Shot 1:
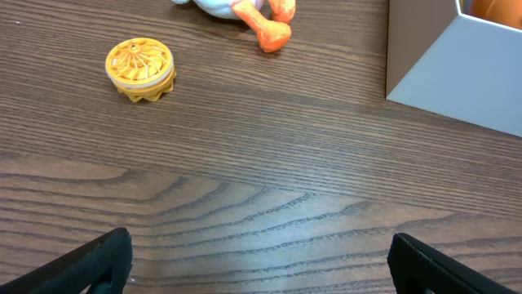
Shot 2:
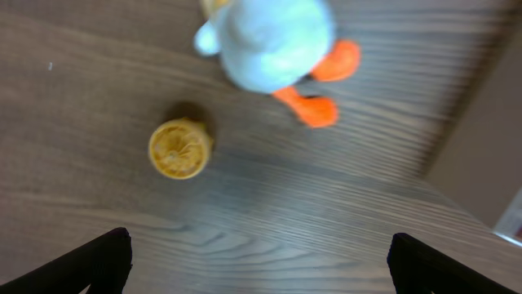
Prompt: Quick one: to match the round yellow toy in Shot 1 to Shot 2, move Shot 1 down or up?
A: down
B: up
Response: A: down

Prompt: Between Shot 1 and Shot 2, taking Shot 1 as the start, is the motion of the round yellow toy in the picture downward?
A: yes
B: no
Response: A: yes

